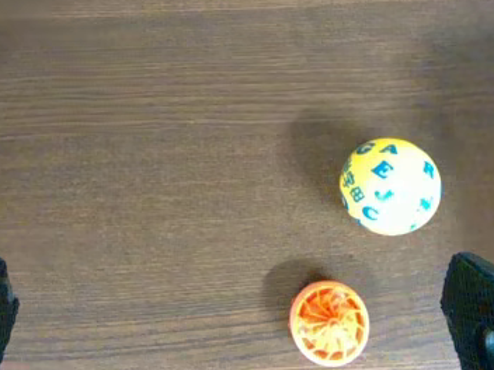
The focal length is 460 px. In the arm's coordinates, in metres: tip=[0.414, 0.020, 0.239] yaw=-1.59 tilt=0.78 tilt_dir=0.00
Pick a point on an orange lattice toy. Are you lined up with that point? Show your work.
Orange lattice toy: pixel (330, 314)
Where the gripper would land if lowered vertically: (238, 275)
Gap right in the image ≈ 0.061 m
Gap up in the image ≈ -0.025 m
Image right, in the arm's axes = (cos(yaw), sin(yaw)) = (cos(-1.59), sin(-1.59)) = (-0.019, -1.000)
Image up, in the arm's axes = (-sin(yaw), cos(yaw)) = (1.000, -0.019)
Move = gap right × image right + gap up × image up = 0.061 × (-0.019, -1.000) + (-0.025) × (1.000, -0.019) = (-0.026, -0.061) m
Target = tip + move = (0.414, 0.020) + (-0.026, -0.061) = (0.388, -0.041) m
Distance to move = √((-0.026)² + (-0.061)²) = 0.066 m
Lined up (within 0.02 m)? 0.066 ≥ 0.02, so no
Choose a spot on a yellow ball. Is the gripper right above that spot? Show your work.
Yellow ball: pixel (392, 187)
Where the gripper would land if lowered vertically: (238, 275)
Gap right in the image ≈ 0.098 m
Gap up in the image ≈ 0.054 m
Image right, in the arm's axes = (cos(yaw), sin(yaw)) = (cos(-1.59), sin(-1.59)) = (-0.019, -1.000)
Image up, in the arm's axes = (-sin(yaw), cos(yaw)) = (1.000, -0.019)
Move = gap right × image right + gap up × image up = 0.098 × (-0.019, -1.000) + 0.054 × (1.000, -0.019) = (0.052, -0.099) m
Target = tip + move = (0.414, 0.020) + (0.052, -0.099) = (0.466, -0.079) m
Distance to move = √(0.052² + (-0.099)²) = 0.112 m
Lined up (within 0.02 m)? 0.112 ≥ 0.02, so no
